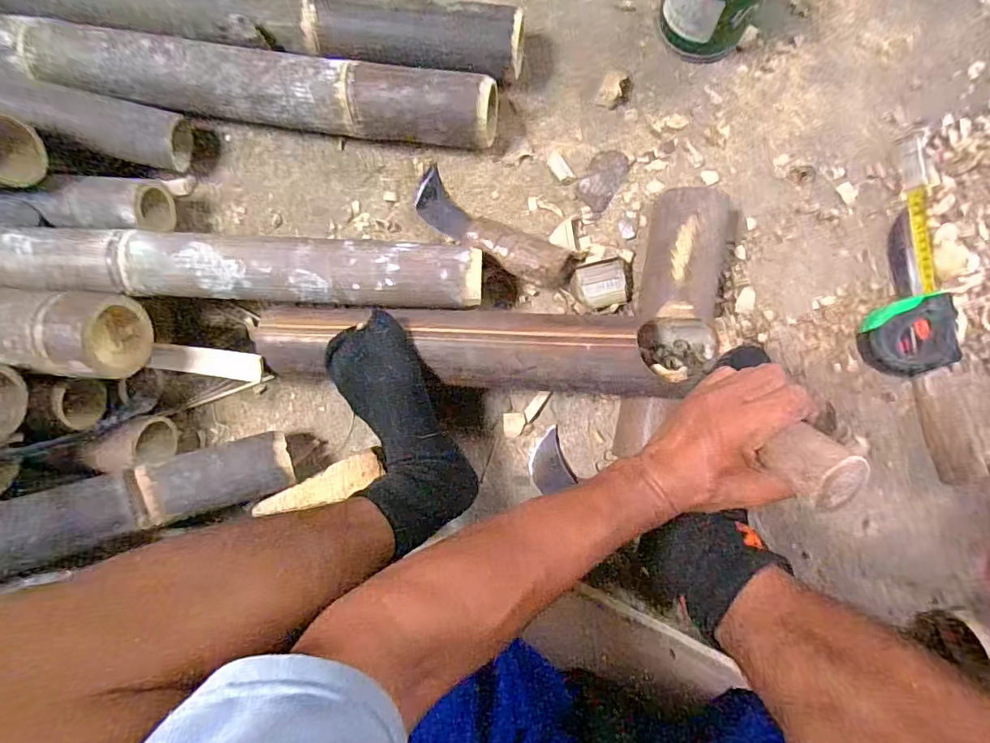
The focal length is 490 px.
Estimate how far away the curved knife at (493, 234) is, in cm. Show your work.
Edges: (417, 187), (567, 282)
Real size parallel to the image plane ~ 20.1 cm
Apparent size = sqrt((567 - 417)**2 + (282 - 187)**2) = 178 px
Distance = focal length * real size / apparent size = 490 * 20.1 / 178 = 55.3 cm
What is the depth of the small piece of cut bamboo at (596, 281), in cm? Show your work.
Edges: (569, 285), (629, 284)
Real size parallel to the image plane ~ 6.8 cm
Apparent size = sqrt((629 - 569)**2 + (285 - 284)**2) = 60 px
Distance = focal length * real size / apparent size = 490 * 6.8 / 60 = 55.5 cm
